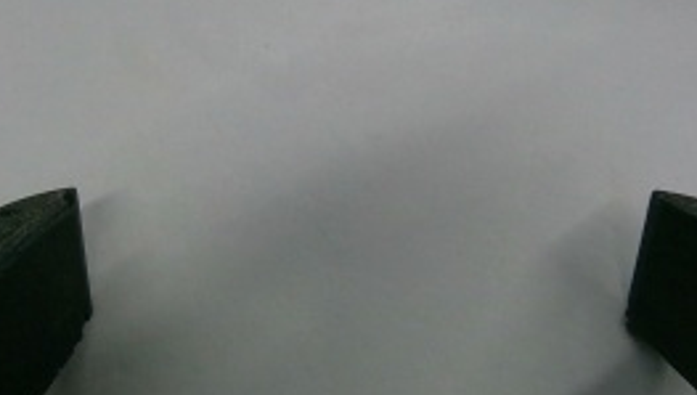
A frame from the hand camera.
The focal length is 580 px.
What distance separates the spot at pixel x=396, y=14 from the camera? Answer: 12.9 cm
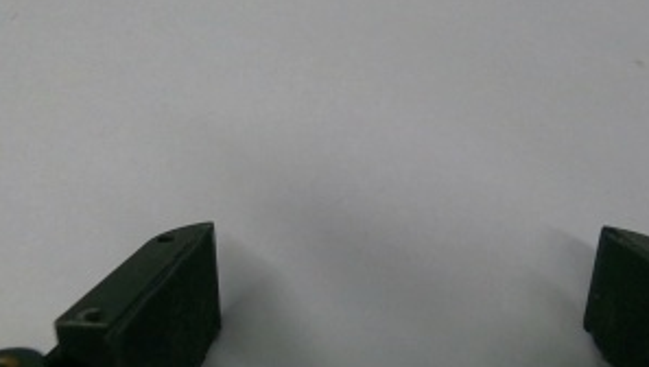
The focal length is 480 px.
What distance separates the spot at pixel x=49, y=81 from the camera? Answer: 14.2 cm
